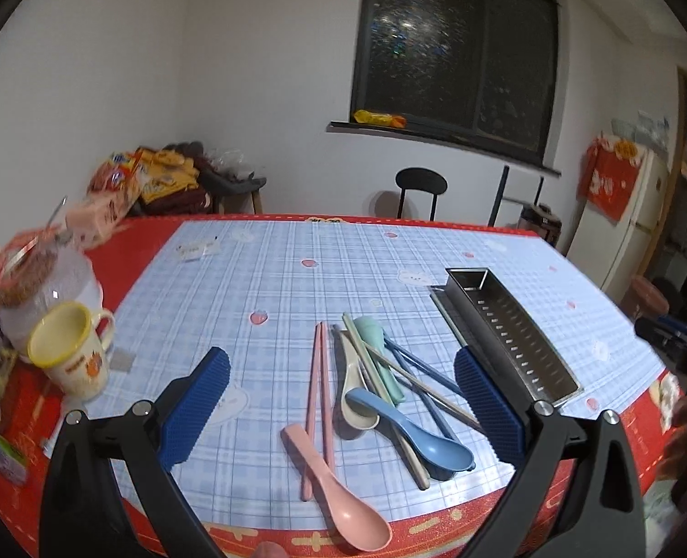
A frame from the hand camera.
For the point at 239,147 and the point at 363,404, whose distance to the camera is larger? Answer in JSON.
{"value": "point at 239,147"}
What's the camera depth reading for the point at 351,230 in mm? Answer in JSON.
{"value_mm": 629}
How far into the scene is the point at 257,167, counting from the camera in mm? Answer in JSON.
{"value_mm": 1041}
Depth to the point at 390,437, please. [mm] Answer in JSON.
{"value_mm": 246}
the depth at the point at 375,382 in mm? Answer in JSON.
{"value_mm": 283}
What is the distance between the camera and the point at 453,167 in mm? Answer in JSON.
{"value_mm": 1361}
